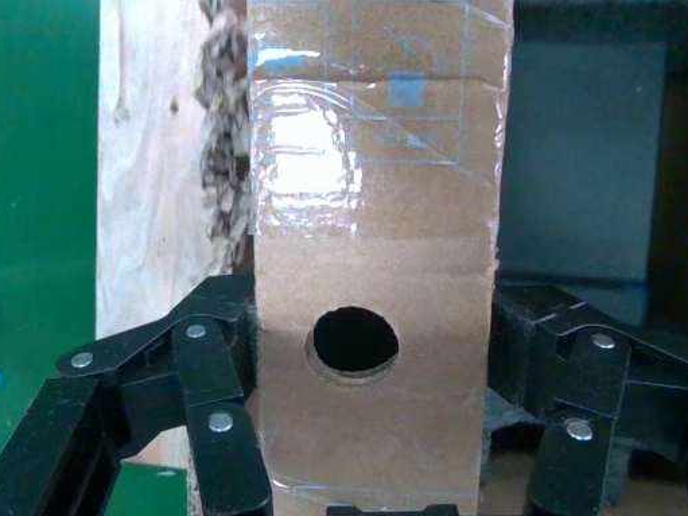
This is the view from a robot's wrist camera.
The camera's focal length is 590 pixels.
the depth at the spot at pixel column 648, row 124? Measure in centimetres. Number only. 42.8
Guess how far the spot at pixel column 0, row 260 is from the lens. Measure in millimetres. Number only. 460
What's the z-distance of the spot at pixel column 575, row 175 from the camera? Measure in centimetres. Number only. 43.9
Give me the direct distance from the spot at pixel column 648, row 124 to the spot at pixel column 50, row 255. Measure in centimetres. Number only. 46.1
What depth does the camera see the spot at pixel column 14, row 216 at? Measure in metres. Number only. 0.451
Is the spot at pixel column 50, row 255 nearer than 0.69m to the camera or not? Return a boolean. true
